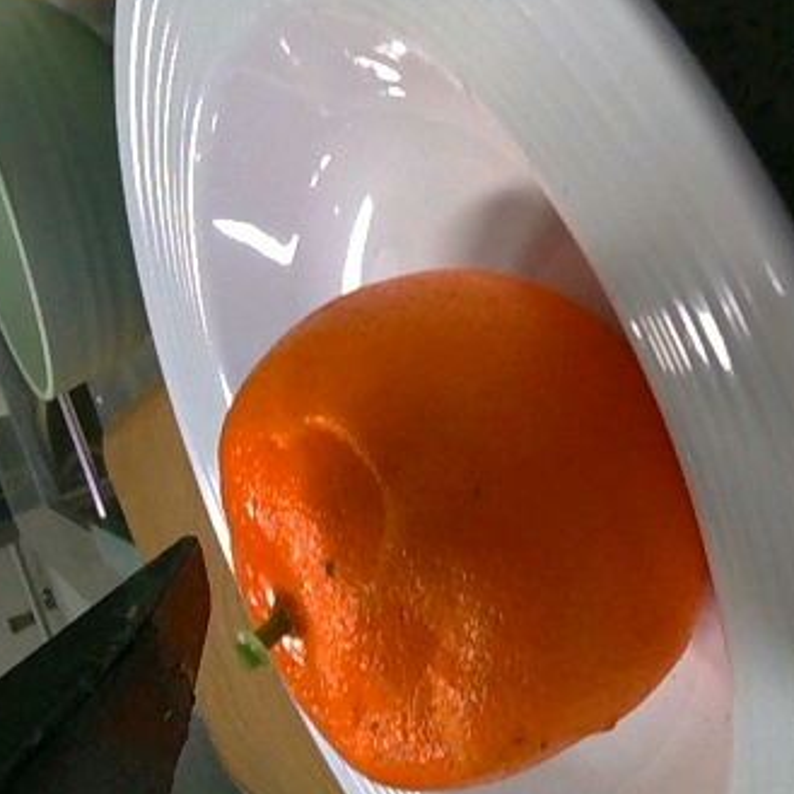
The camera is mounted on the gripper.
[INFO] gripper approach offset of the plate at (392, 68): 7 cm
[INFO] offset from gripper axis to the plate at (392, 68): left by 2 cm / up by 3 cm
